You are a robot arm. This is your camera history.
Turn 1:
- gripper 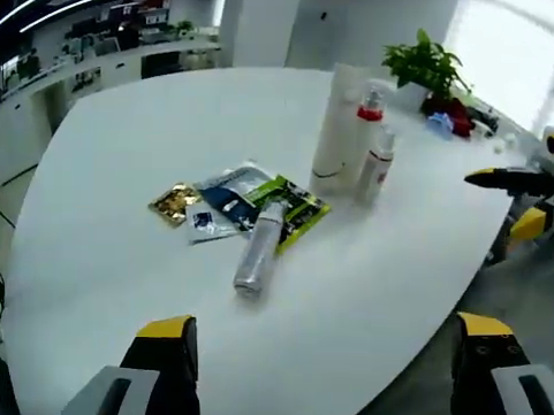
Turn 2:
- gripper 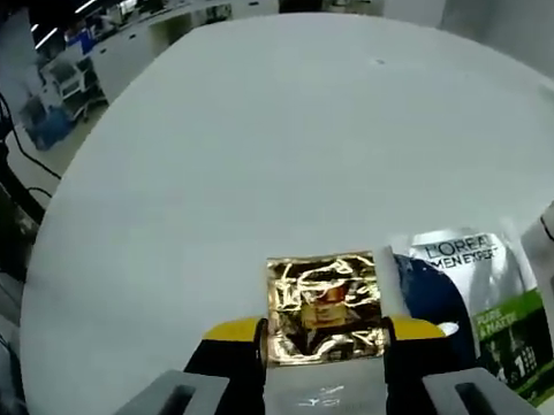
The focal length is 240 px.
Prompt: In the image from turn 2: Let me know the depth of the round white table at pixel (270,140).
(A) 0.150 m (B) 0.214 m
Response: (B) 0.214 m

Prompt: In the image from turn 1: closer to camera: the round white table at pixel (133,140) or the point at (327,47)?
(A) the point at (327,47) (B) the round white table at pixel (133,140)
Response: (B) the round white table at pixel (133,140)

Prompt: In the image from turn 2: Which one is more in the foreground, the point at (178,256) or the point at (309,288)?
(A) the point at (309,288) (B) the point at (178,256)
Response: (A) the point at (309,288)

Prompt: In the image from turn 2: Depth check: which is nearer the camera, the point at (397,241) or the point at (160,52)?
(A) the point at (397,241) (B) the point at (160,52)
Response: (A) the point at (397,241)

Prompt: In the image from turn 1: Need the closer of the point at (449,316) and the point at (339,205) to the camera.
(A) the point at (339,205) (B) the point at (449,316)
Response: (B) the point at (449,316)

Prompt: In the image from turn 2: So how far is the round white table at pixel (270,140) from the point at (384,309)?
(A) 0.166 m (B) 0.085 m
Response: (A) 0.166 m

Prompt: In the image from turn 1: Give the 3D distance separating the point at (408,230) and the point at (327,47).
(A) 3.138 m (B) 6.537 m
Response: (A) 3.138 m

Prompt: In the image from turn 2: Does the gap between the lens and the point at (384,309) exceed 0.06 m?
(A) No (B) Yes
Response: (B) Yes

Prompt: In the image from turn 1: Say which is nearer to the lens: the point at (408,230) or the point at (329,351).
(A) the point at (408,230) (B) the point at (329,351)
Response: (B) the point at (329,351)

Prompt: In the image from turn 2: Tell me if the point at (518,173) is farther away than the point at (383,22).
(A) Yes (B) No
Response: (B) No

